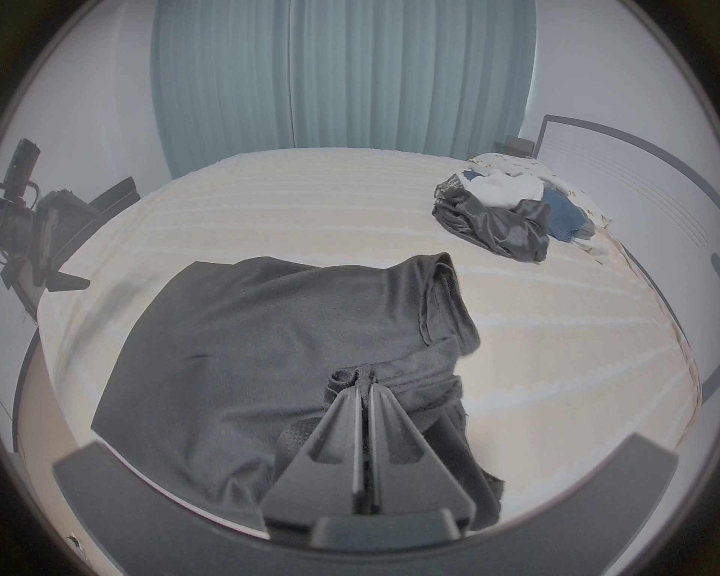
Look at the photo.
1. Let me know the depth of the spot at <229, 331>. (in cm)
12.9
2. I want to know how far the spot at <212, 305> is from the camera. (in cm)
14.5
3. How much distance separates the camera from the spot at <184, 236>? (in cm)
27.1
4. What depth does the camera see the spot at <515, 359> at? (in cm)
14.0
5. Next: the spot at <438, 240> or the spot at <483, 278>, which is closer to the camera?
spot at <483, 278>
